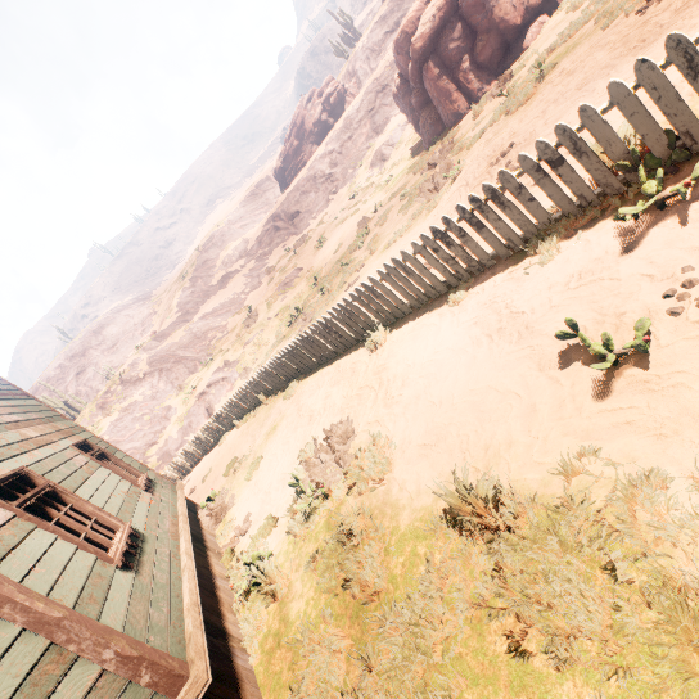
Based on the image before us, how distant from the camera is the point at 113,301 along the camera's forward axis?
7304 centimetres

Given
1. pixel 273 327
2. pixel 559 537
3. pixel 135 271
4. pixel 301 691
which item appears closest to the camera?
pixel 559 537

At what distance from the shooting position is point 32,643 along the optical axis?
2.71 metres

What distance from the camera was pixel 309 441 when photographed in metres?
7.71

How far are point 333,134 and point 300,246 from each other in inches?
687

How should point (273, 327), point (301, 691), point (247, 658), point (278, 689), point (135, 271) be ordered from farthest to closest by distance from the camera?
point (135, 271)
point (273, 327)
point (247, 658)
point (278, 689)
point (301, 691)

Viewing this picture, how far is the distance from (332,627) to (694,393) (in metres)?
3.36

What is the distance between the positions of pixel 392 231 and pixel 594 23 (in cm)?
739

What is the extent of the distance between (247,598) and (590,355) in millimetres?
5140

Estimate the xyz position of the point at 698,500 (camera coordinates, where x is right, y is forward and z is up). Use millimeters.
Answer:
(1792, 2126, -783)

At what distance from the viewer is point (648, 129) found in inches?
160

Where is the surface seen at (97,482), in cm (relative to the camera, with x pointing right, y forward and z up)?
(-403, 632, -213)

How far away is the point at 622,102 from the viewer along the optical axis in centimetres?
399

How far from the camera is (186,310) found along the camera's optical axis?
144 ft

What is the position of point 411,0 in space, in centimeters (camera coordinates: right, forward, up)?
(631, 4464, 3565)

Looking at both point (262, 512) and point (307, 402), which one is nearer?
point (262, 512)

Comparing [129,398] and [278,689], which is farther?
[129,398]

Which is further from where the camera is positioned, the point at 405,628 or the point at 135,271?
the point at 135,271

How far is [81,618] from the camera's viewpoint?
2.90 meters

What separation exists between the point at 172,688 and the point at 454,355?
4.36 metres

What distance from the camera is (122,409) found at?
30.3 metres

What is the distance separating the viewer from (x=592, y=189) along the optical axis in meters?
5.18

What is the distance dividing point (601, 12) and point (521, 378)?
9.91m
